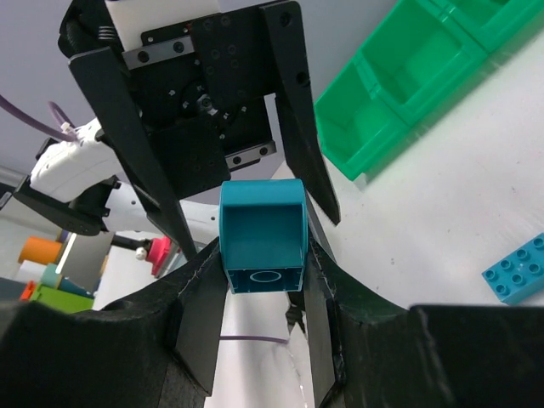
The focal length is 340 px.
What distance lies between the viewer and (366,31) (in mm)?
679

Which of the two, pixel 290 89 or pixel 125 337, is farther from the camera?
pixel 290 89

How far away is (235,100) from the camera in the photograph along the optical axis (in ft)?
0.663

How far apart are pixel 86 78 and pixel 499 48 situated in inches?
18.22

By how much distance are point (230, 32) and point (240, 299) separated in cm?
67.2

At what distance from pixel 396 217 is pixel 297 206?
1.183ft

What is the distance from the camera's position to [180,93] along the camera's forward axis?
20.0 centimetres

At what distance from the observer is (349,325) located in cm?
4.6

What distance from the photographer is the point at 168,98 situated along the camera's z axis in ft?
0.653

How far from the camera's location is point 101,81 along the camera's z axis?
16.0 cm

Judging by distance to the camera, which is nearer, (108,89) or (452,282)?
(108,89)

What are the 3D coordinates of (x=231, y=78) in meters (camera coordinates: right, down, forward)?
(-0.028, -0.073, 0.195)

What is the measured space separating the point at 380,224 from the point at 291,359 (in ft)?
0.875

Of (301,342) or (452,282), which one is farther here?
(301,342)

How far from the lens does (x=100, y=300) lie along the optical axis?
7.530 ft

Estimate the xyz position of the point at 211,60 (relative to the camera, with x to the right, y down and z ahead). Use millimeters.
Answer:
(-38, -80, 187)

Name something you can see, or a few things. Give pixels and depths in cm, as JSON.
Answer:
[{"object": "brick", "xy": [262, 234], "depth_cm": 13.2}]

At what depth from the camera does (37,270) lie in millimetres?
2449
